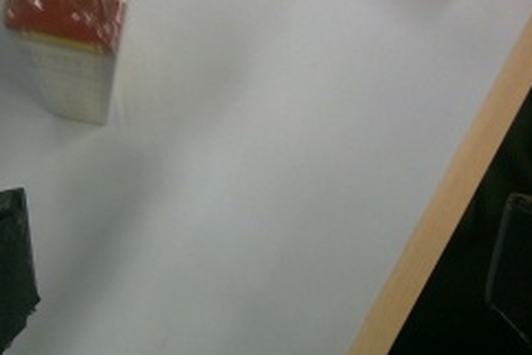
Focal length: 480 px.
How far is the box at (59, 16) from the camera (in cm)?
8.9
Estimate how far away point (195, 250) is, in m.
0.227
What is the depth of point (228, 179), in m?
0.230
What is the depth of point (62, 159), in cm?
21.3
